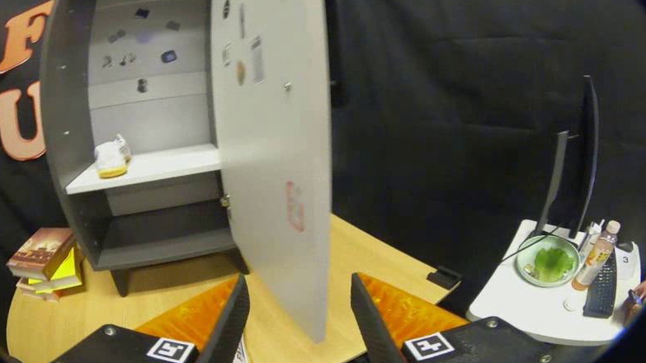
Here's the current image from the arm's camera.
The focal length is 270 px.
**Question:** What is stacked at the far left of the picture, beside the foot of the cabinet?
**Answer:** It is a small stack of books.

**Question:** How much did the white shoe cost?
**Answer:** The photo can't tell me what the shoe cost.

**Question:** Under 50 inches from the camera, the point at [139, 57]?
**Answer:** Yes.

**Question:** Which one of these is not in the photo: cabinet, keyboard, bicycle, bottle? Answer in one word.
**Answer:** Bicycle

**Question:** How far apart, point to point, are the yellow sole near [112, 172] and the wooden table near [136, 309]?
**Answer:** About 13.4 inches.

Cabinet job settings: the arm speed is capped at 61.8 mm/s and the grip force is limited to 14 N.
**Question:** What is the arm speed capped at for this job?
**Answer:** 61.8 mm/s

